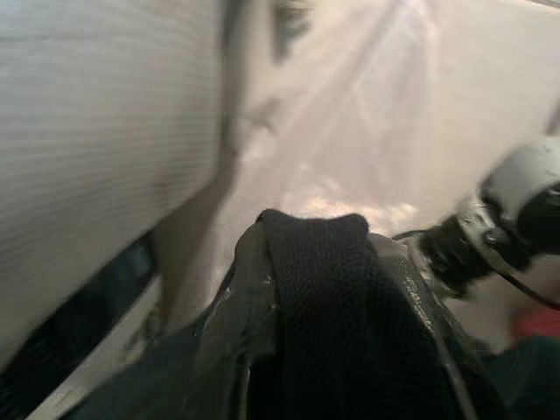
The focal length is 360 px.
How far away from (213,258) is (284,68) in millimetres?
249

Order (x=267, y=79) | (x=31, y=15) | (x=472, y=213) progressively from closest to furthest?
(x=31, y=15)
(x=472, y=213)
(x=267, y=79)

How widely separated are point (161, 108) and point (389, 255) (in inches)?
9.40

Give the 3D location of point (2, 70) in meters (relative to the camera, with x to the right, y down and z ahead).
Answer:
(-0.125, -0.064, 0.158)

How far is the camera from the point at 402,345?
0.061 m

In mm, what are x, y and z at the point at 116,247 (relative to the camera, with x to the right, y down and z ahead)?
(-133, 28, 284)

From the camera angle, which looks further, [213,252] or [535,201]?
[213,252]

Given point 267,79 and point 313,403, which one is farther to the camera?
point 267,79

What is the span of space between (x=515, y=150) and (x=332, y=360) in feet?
0.834

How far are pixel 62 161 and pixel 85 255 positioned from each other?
0.079m

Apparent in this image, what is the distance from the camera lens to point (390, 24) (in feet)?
1.115

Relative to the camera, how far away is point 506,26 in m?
0.317

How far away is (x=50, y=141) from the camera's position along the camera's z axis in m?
0.190

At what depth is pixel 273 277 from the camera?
0.225 ft

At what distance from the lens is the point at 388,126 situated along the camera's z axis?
355 millimetres

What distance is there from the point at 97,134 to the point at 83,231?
0.067 metres

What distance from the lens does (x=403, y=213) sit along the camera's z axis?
36.7 cm

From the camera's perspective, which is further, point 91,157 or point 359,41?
point 359,41

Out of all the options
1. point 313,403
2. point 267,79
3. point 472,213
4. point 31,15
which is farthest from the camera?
point 267,79

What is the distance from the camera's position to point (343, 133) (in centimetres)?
36.0

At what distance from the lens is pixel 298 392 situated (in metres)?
0.060

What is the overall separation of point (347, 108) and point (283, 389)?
0.330 m

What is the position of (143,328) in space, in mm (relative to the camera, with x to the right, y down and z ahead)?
(-176, 147, 447)
